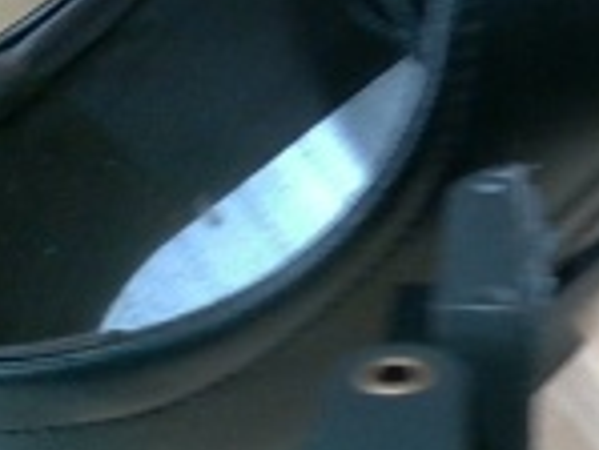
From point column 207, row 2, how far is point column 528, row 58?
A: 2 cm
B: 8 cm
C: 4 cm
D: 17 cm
B
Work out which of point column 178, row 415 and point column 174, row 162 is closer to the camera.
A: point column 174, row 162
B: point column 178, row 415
B
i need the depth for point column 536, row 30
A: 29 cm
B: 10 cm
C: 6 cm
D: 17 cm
B
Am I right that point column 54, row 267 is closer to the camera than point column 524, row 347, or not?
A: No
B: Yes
A
